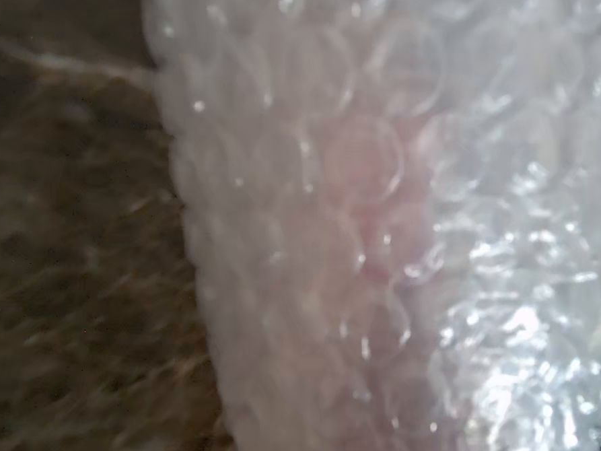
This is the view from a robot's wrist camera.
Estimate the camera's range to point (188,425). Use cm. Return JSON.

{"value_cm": 10.5}

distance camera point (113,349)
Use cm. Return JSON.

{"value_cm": 9.7}

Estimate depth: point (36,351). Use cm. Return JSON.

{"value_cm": 9.2}

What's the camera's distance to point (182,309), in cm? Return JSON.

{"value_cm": 10.2}

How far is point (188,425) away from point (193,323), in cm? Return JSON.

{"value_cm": 2.1}

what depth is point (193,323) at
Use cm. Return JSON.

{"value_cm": 10.4}

